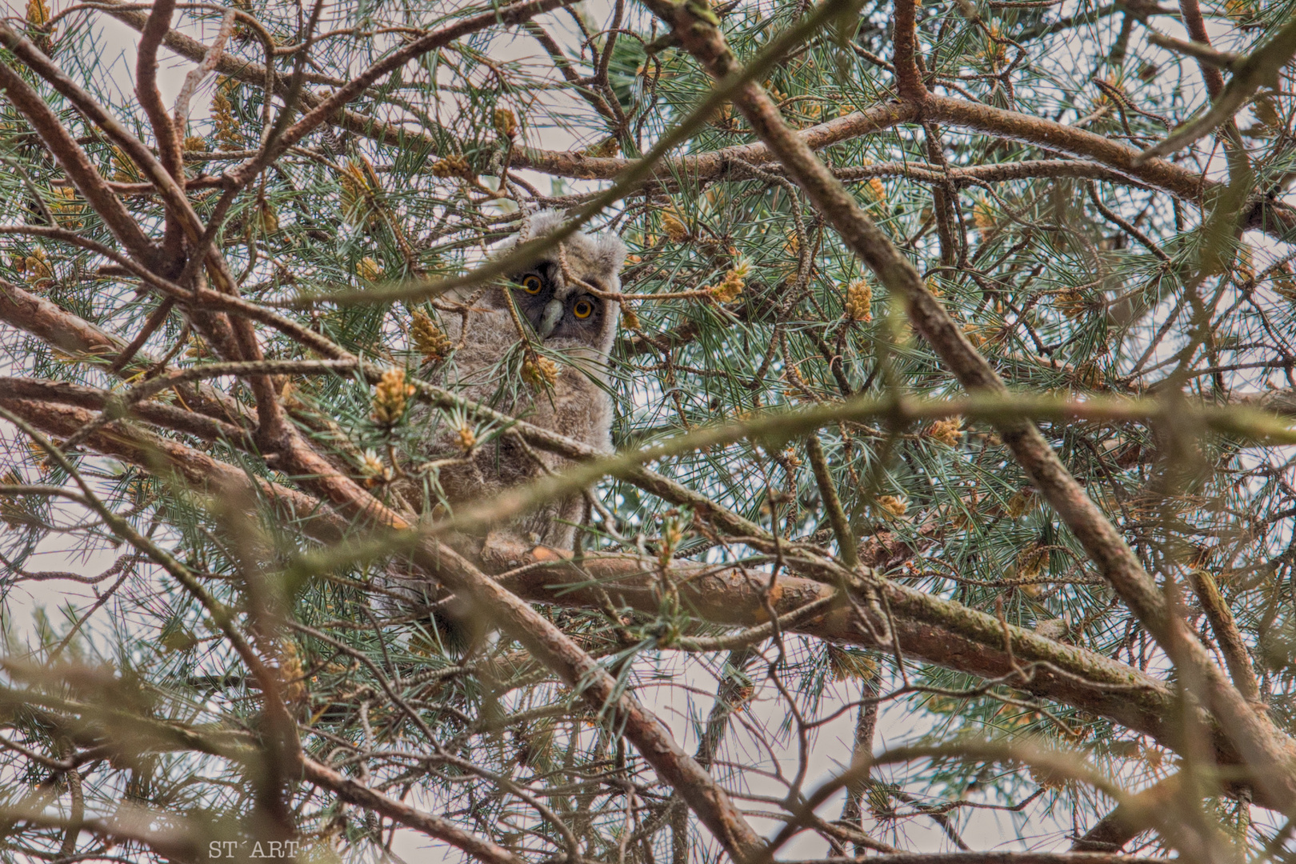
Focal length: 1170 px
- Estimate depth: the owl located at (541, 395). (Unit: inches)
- 32.6 inches
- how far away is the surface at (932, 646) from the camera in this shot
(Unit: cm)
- 63.4 centimetres
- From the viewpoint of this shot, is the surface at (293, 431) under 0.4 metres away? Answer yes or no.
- no
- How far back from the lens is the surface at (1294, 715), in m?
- 0.608 metres
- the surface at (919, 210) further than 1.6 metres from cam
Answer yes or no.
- no
